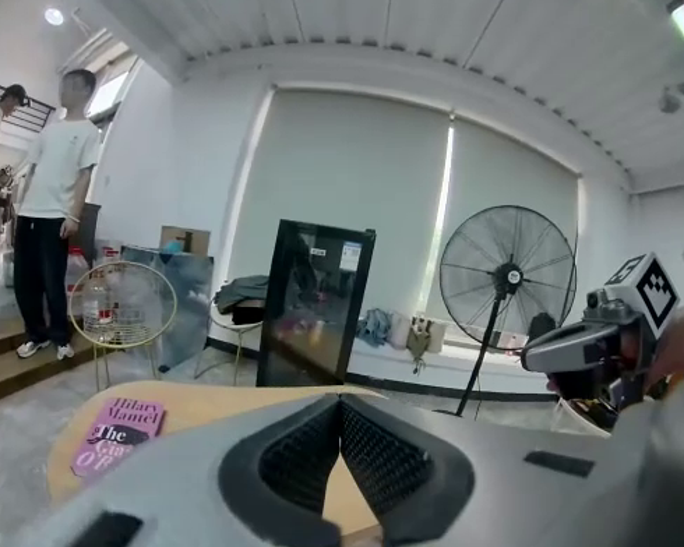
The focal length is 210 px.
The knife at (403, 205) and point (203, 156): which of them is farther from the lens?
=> Not in frame.
How far does the tabletop at (218, 403) sit from point (409, 189)? Answer in m.
=> ~1.93 meters.
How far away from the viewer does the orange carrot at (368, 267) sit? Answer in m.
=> Orange carrot not found.
